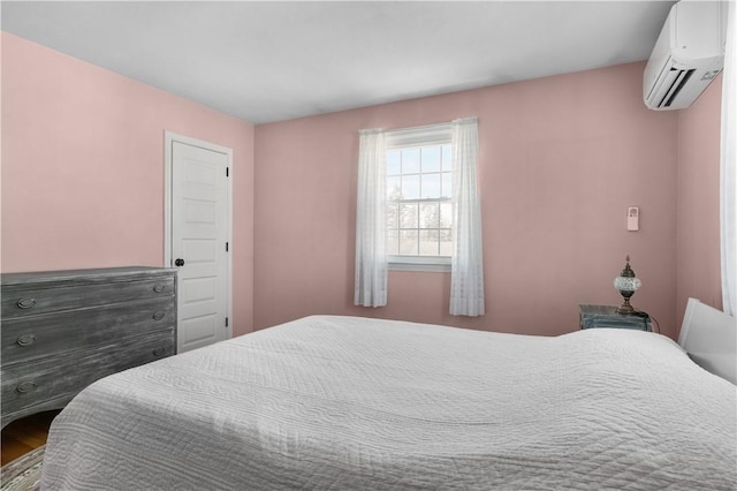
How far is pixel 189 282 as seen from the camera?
4086 millimetres

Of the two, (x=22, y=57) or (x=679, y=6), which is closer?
(x=679, y=6)

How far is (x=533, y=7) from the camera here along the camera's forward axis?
2436mm

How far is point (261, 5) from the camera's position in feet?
7.95

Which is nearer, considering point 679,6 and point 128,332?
point 679,6

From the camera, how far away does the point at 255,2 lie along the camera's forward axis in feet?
7.88

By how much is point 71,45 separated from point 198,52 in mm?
923

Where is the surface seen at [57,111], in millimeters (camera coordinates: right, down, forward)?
(-2430, -1046, 3041)

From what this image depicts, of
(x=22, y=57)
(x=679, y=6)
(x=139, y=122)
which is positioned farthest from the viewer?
(x=139, y=122)

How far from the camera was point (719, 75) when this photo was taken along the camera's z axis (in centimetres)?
227

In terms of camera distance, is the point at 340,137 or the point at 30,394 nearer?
the point at 30,394

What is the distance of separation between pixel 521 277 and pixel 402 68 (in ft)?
6.84

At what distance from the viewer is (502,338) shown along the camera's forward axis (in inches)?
82.6

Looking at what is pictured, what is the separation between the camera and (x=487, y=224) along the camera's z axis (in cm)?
362

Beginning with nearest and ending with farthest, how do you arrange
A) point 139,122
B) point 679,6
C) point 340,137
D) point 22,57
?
point 679,6 → point 22,57 → point 139,122 → point 340,137

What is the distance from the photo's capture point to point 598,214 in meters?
3.23

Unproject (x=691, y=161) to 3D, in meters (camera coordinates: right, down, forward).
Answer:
(2.26, -0.58, 2.73)

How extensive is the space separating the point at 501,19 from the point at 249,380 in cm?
262

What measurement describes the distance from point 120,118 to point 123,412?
3.13 m

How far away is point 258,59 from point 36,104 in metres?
1.68

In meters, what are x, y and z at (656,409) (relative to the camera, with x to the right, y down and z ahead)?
(0.66, 0.38, 0.89)

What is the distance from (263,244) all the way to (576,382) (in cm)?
421

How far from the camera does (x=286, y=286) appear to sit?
15.4 ft
